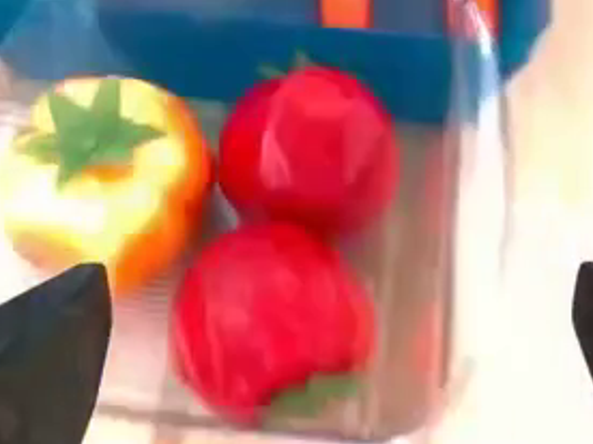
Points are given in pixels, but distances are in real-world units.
The direct distance between the point at (398, 344) and the point at (420, 151) works out to 89 mm.
The z-distance from the camera to the point at (213, 144) is 293 mm.
Measured from the camera, the point at (591, 52) is 334 mm away.
The z-distance from the camera to the point at (420, 151) is 311 mm.
